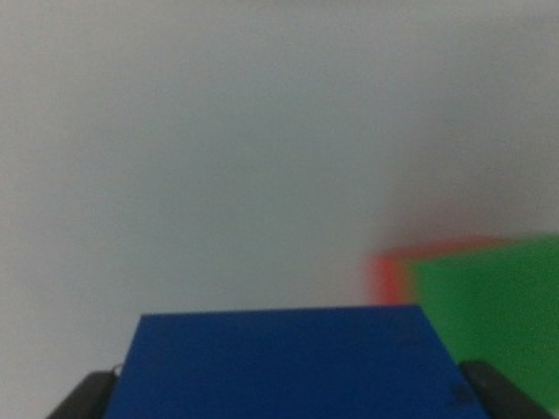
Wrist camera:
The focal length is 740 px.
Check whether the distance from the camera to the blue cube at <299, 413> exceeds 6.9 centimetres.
yes
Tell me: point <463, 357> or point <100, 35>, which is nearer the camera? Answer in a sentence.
Point <463, 357> and point <100, 35> differ in depth, and the closer of them is point <463, 357>.
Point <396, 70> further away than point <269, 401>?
yes
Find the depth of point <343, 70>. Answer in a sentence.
The distance between the camera and point <343, 70> comes out to 30.4 centimetres.
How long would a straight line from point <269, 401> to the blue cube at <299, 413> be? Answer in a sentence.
The vector from point <269, 401> to the blue cube at <299, 413> has a length of 0.5 centimetres.
